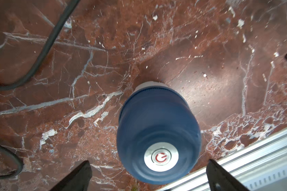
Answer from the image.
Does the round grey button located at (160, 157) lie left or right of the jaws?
Right.
